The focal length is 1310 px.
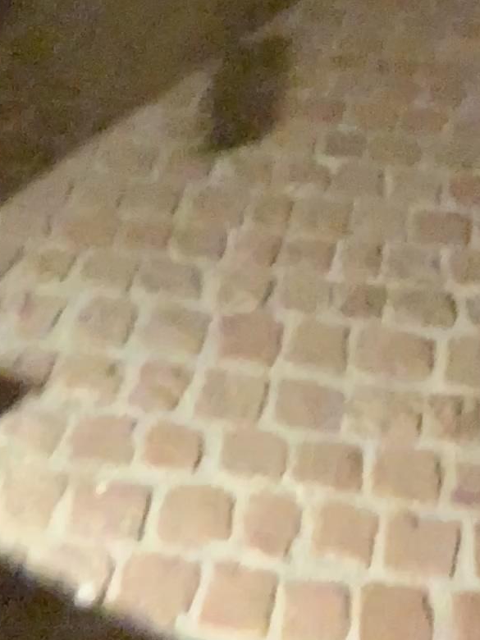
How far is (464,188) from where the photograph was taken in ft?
7.22

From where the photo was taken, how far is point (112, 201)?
2.16 meters

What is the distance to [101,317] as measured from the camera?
6.34 ft

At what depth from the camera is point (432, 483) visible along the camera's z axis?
1.68 metres

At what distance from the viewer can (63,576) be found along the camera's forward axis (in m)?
1.56

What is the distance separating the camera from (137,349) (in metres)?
1.88

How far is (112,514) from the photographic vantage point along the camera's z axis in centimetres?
164

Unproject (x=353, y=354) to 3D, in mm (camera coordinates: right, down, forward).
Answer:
(160, 49, 1874)

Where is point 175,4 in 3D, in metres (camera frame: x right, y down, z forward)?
(-0.14, -0.67, 2.76)

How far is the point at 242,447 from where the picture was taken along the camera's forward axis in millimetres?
1732

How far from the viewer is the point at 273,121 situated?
237 centimetres
